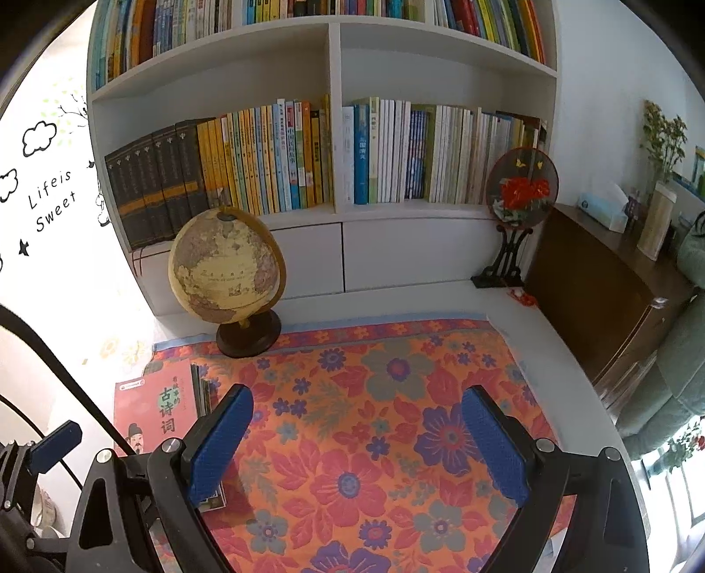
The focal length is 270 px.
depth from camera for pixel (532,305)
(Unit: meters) 0.58
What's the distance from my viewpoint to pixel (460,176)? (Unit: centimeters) 51
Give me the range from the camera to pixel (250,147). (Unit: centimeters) 41
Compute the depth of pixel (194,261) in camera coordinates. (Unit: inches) 12
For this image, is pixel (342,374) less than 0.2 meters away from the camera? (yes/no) no
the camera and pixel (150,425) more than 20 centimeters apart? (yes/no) yes
